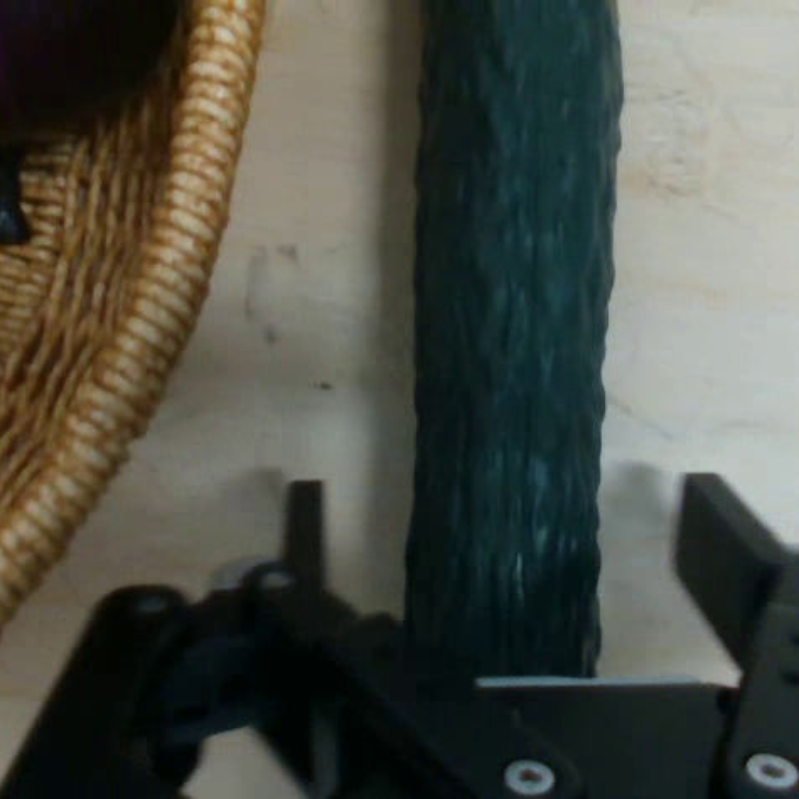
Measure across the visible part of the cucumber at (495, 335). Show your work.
True size ~ 3.5 cm
Opposite edges: (415, 332), (604, 340)
Size in pixels = sqrt((604 - 415)**2 + (340 - 332)**2) = 189 px
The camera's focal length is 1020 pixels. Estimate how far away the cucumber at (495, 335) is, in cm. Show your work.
Distance from the camera = focal length * true size / size in pixels = 1020 * 3.5 / 189 = 18.9 cm
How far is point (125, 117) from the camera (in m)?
0.214
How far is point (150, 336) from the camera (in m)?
0.142
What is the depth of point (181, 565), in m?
0.211
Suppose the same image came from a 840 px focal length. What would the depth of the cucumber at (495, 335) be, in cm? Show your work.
Distance from the camera = focal length * true size / size in pixels = 840 * 3.5 / 189 = 15.6 cm
